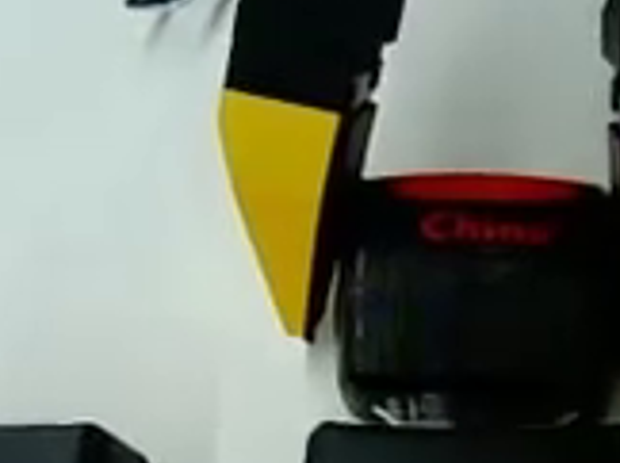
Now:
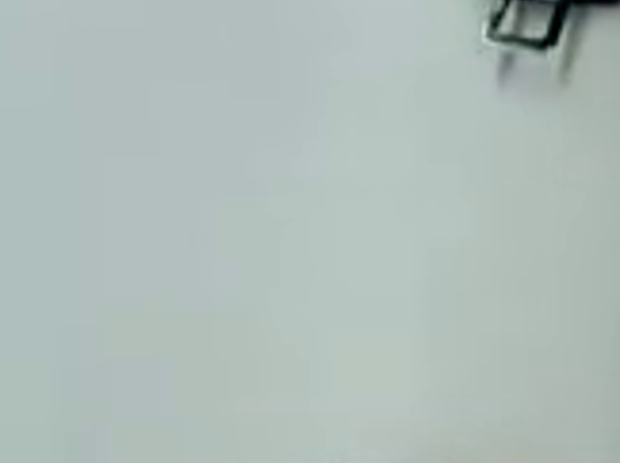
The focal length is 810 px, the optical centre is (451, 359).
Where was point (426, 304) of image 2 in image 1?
[54, 245]
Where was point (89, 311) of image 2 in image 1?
out of view
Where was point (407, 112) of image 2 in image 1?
[74, 71]
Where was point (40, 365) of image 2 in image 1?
out of view
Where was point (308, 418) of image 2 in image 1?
out of view
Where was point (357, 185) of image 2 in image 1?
[18, 144]
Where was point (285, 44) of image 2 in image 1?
out of view
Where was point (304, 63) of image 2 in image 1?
[0, 39]
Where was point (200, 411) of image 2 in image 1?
out of view
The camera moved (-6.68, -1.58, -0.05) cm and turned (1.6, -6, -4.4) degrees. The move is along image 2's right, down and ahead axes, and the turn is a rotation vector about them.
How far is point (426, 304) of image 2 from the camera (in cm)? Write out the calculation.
Same point in image 1: (54, 245)
Lens distortion: too large to triangulate
Estimated depth ≈ 18.2 cm
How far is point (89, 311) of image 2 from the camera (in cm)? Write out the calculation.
Same point in image 1: out of view, so can't triangulate
Estimated depth ≈ 18.8 cm
